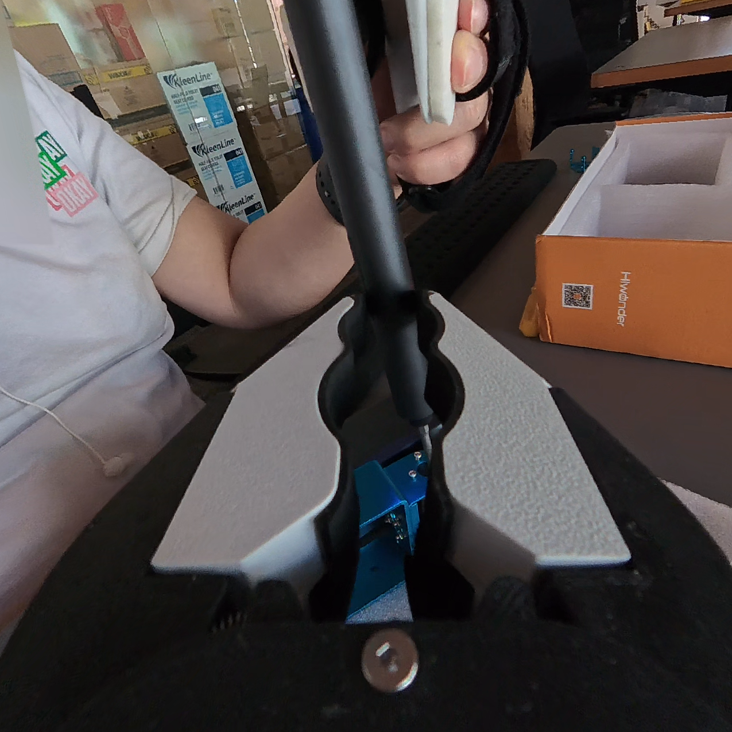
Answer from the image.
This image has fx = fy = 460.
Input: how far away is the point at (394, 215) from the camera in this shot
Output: 12.9 centimetres
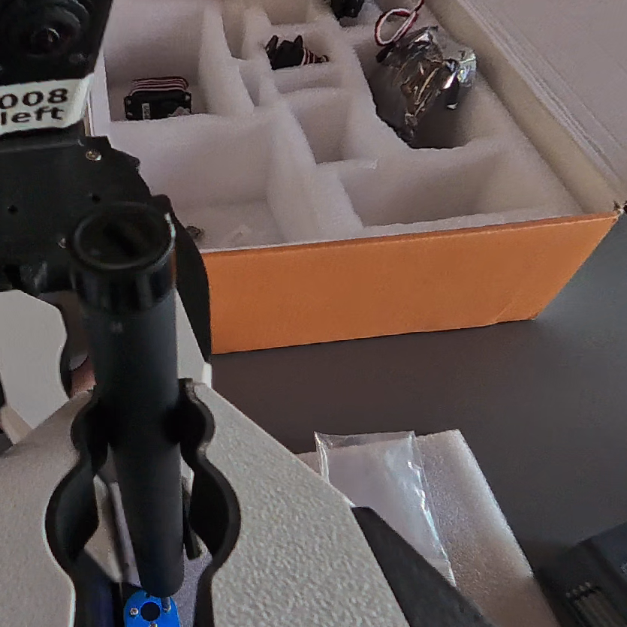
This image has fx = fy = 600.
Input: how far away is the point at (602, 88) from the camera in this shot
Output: 49.3 centimetres
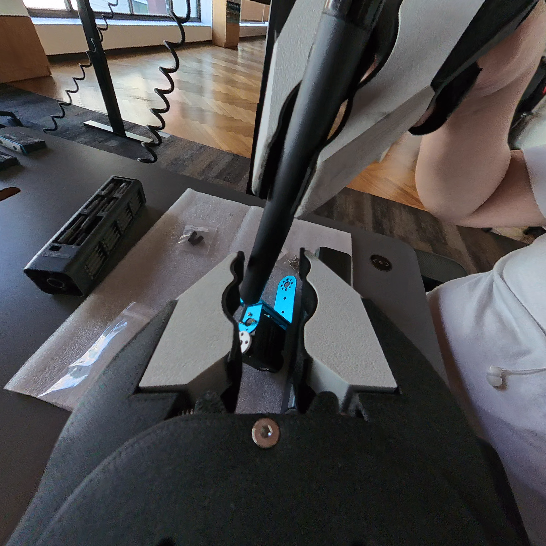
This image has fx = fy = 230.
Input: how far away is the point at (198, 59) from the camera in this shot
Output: 423.0 centimetres
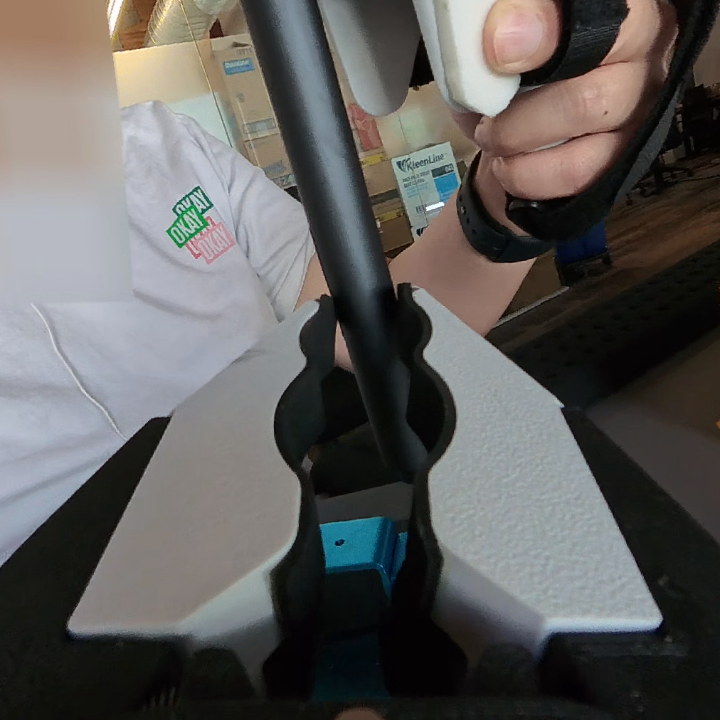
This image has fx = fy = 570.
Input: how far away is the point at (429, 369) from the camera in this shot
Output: 10.4 centimetres
